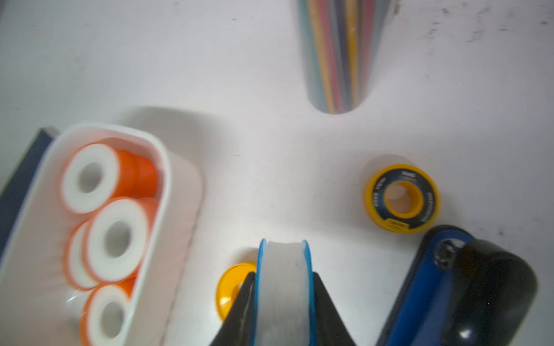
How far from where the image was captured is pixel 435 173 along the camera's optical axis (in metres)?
0.176

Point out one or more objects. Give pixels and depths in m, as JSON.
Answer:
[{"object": "black-yellow roll", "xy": [401, 199], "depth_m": 0.175}]

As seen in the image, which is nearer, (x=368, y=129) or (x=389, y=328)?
(x=389, y=328)

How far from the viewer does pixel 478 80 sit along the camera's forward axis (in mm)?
183

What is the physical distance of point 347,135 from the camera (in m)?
0.201

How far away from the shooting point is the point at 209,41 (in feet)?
0.875

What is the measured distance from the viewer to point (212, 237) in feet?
0.697

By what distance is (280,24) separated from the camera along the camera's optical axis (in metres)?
0.246

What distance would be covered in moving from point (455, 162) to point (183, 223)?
0.258 m

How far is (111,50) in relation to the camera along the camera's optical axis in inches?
12.20

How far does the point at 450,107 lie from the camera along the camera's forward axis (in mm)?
184

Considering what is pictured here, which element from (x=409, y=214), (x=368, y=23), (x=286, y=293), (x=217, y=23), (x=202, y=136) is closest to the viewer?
(x=286, y=293)

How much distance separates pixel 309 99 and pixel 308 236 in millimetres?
135

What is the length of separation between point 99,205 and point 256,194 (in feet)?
0.502

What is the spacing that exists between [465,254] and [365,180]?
0.276ft

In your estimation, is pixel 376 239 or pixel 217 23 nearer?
pixel 376 239

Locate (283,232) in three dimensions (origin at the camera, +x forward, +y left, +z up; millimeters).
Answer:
(197, -5, -57)

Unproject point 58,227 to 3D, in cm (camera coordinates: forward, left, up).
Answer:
(21.6, 24.6, -5.8)
